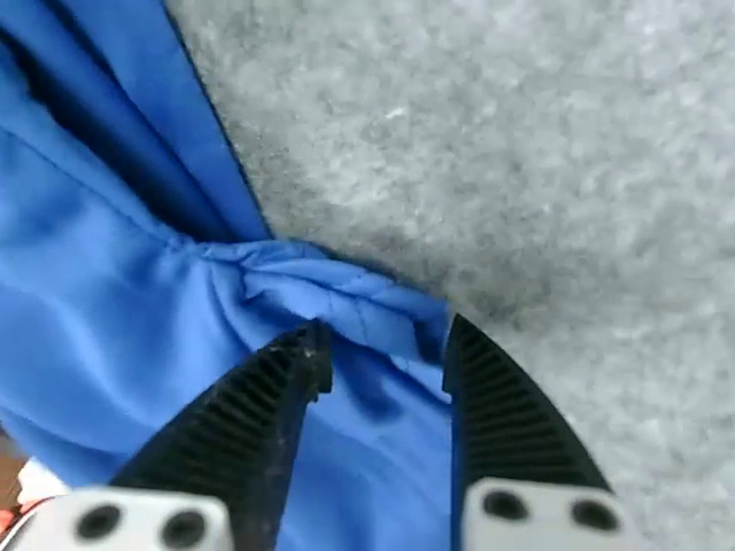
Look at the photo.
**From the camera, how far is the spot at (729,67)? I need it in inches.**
3.4 inches

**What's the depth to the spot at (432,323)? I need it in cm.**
13.0 centimeters

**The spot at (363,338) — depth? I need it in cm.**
13.0 centimeters

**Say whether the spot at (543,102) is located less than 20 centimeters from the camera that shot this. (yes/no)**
Yes

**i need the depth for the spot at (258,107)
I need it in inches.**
4.3 inches

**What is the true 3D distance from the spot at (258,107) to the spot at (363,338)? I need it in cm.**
5.9 centimeters

